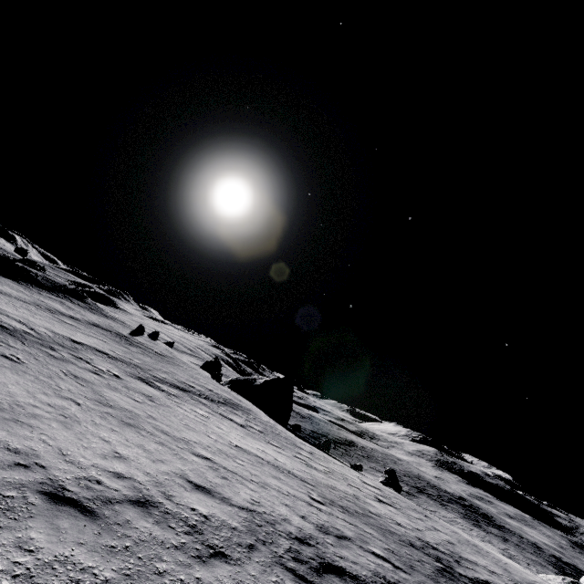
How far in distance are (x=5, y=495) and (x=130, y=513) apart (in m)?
2.38

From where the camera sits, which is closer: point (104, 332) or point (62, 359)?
point (62, 359)

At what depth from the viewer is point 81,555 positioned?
500 centimetres

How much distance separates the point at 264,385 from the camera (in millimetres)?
45219

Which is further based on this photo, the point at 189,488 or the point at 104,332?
the point at 104,332

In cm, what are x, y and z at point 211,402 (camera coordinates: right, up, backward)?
(-653, -896, -2359)

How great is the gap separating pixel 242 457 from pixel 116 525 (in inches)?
351

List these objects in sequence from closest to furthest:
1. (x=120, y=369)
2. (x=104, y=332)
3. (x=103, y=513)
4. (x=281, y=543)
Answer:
(x=103, y=513)
(x=281, y=543)
(x=120, y=369)
(x=104, y=332)

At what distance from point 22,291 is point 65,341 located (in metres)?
19.5

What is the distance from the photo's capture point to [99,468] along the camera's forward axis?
25.1ft

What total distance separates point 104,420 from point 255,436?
11350mm

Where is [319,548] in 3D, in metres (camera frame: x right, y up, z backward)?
(0.88, -8.16, -9.27)

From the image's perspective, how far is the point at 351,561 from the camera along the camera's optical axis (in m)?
9.48

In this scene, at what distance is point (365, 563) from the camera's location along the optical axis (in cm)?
980

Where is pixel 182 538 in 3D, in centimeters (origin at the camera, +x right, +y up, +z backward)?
(-248, -561, -663)

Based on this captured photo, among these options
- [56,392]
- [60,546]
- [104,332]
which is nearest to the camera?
[60,546]

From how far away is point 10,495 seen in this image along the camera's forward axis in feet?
18.0

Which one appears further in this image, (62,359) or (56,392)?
(62,359)

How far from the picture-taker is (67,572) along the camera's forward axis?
459 cm

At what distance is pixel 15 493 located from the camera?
5582 mm

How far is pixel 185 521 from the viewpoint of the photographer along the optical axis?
23.9ft

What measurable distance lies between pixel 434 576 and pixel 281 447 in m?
10.8

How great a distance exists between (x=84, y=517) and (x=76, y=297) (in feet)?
168
